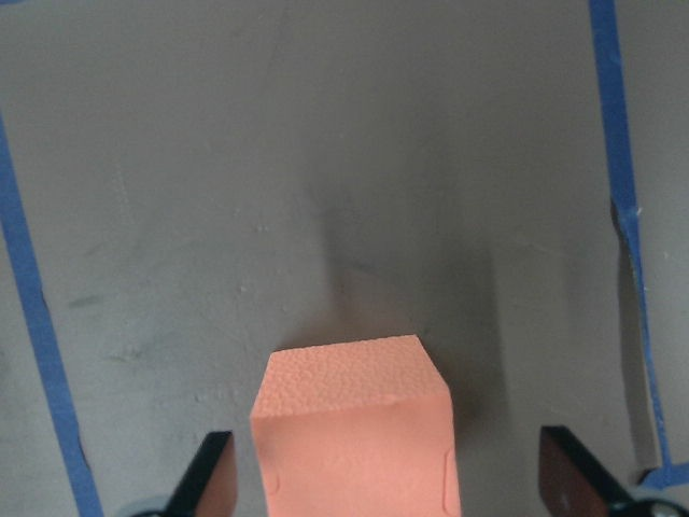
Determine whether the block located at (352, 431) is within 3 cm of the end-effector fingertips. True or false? True.
